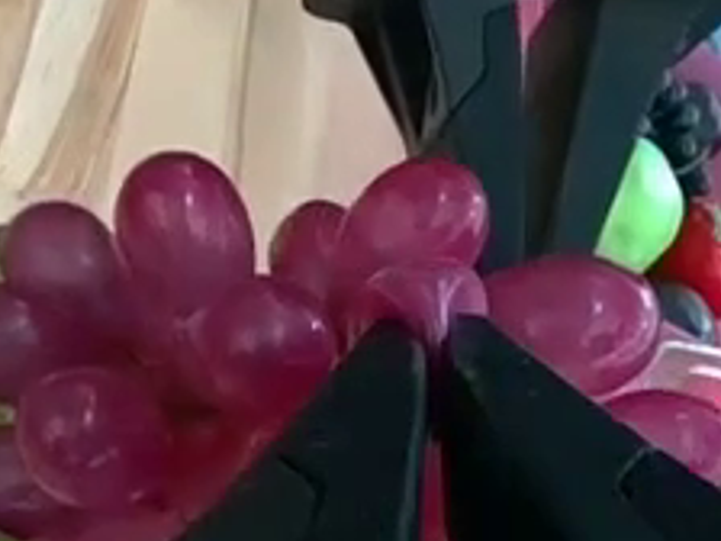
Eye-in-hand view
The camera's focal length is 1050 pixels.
When the spot at pixel column 452, row 152 and the spot at pixel column 339, row 455 are compared by camera distance, the farther is the spot at pixel column 452, row 152.
From where the picture was taken, the spot at pixel column 471, row 8 is about 161 mm away.
Seen from the camera, the spot at pixel column 85, row 149 lies at a depth of 416 mm.
Looking at the spot at pixel column 78, row 78 and the spot at pixel column 416, row 127, what sits nearer the lens is the spot at pixel column 416, row 127.
From the lens, the spot at pixel column 429, row 333 is about 106 mm away.
